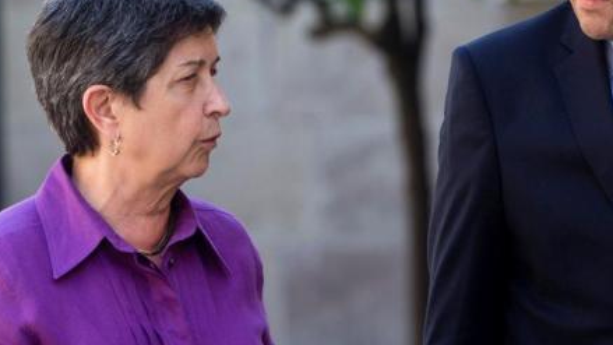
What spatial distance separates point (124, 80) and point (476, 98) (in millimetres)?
676

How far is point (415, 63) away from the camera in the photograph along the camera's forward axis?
51.5 ft

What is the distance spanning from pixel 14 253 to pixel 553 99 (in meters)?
0.95

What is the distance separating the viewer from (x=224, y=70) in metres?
19.8

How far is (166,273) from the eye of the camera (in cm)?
678

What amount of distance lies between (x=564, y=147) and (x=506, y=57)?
10.8 inches

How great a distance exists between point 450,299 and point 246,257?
41 cm

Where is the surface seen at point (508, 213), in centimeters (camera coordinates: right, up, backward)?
(31, -6, -690)

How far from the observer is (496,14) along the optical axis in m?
19.7

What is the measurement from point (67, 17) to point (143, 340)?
498 millimetres

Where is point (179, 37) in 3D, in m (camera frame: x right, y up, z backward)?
(-0.19, 0.20, -6.64)

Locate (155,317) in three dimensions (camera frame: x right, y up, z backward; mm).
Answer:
(-227, -218, -6680)

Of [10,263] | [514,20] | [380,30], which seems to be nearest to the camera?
[10,263]

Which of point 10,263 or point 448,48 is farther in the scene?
point 448,48

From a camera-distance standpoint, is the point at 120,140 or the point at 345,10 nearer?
the point at 120,140

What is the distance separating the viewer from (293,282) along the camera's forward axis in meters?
19.8

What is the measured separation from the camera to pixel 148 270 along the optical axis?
6737 mm

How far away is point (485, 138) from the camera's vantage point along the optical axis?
22.8ft

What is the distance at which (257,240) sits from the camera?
19790 millimetres

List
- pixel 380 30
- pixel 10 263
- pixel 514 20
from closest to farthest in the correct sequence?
pixel 10 263, pixel 380 30, pixel 514 20

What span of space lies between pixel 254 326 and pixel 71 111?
0.52 metres

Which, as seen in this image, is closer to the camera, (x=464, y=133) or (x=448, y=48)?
(x=464, y=133)

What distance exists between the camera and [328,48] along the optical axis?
19.8m
